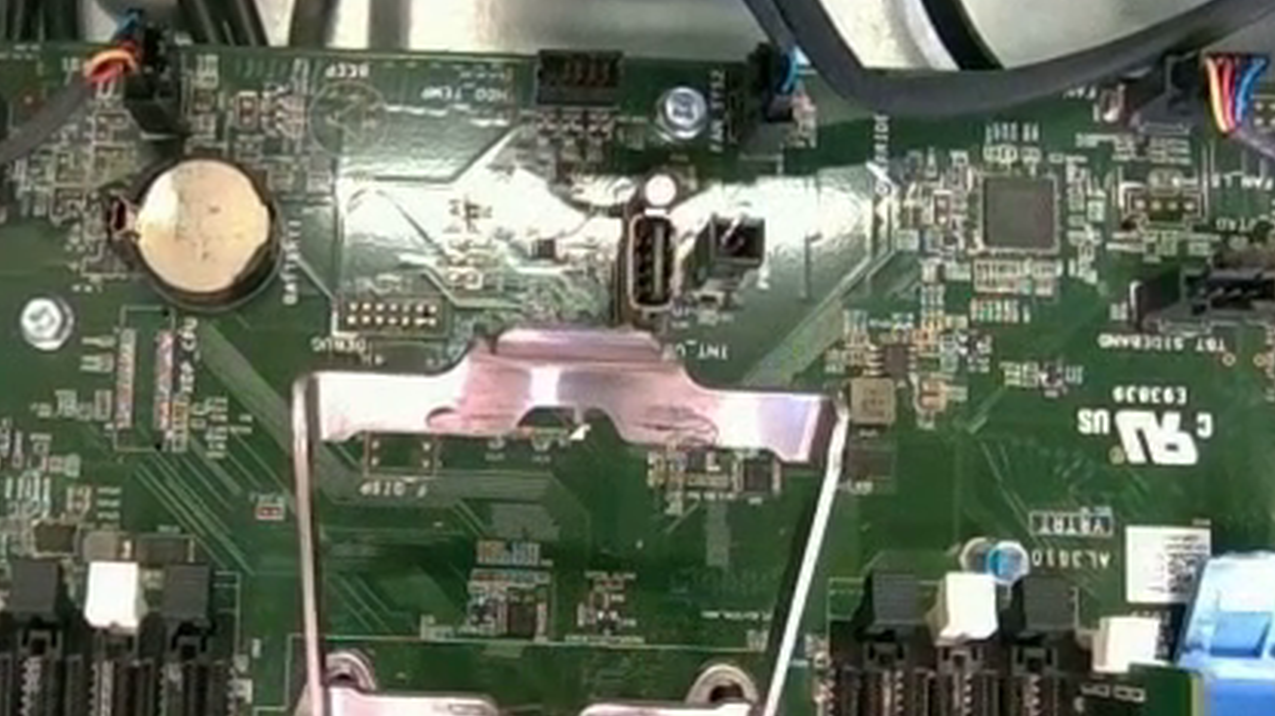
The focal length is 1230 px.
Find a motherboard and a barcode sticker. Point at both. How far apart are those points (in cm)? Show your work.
Motherboard: pixel (477, 459), depth ≈ 18.0 cm
Barcode sticker: pixel (1165, 557), depth ≈ 18.0 cm
Difference in the image plane ≈ 10.3 cm
Depth difference = 18.0 − 18.0 = 0.0 cm
Straight-line distance = √(difference in the image plane² + depth difference²) = √(10.3² + 0.0²) = 10.3 cm
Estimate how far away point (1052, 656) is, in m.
0.165
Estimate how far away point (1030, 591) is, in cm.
16.2
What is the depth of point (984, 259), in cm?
18.3
